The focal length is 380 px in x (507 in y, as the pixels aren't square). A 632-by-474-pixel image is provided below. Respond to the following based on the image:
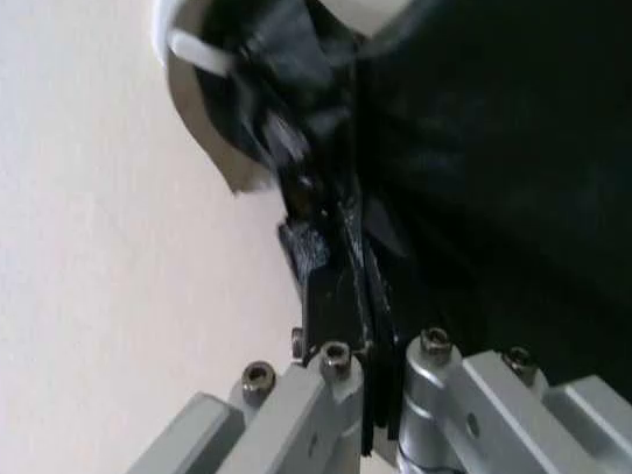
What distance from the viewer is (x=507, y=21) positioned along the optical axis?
0.135 meters

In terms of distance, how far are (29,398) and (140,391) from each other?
112mm

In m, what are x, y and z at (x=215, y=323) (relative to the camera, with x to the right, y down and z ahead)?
(-0.062, 0.040, 0.232)

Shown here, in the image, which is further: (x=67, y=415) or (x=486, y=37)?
(x=67, y=415)

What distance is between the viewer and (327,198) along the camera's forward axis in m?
0.128

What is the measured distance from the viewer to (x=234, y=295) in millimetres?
220

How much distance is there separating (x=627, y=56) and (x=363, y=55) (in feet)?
0.307

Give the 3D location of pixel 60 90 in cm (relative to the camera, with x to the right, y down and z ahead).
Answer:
(-12.6, -5.4, 18.4)

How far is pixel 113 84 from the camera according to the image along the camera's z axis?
17.8cm

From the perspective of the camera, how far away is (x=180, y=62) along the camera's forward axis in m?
0.145

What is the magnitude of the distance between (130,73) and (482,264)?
167 millimetres

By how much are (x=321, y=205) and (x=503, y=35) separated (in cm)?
8.1

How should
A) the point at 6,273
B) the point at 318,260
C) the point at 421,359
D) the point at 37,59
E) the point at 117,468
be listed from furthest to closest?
the point at 117,468 > the point at 6,273 > the point at 37,59 > the point at 318,260 > the point at 421,359

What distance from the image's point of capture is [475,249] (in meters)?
0.151

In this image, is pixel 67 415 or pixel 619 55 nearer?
pixel 619 55

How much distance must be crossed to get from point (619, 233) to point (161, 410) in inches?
11.45

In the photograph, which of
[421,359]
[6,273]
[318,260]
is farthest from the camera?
[6,273]

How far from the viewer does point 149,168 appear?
7.61 inches

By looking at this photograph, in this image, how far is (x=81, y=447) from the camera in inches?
12.98

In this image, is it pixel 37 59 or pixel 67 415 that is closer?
pixel 37 59

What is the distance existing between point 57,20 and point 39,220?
97mm

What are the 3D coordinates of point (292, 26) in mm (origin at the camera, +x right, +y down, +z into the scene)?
(-8, -55, 134)

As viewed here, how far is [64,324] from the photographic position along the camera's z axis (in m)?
0.260
